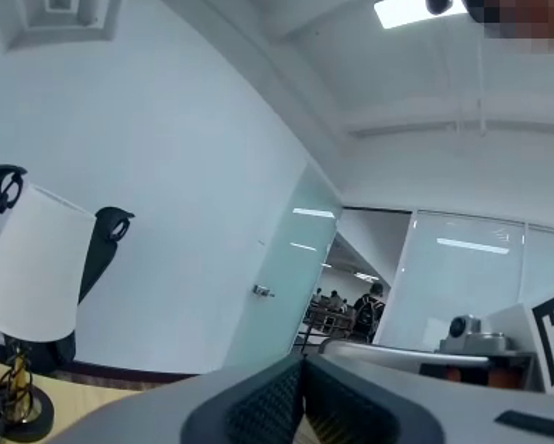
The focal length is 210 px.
Depth-wise, of pixel <103, 304> and pixel <434, 347>, the nearer is pixel <103, 304>.
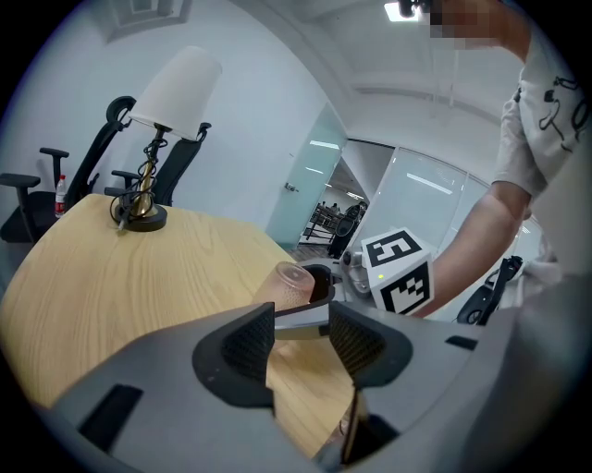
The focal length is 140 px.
Depth-wise, of pixel <243, 228> and the pink cup seen at <285, 285>, the nearer is the pink cup seen at <285, 285>.
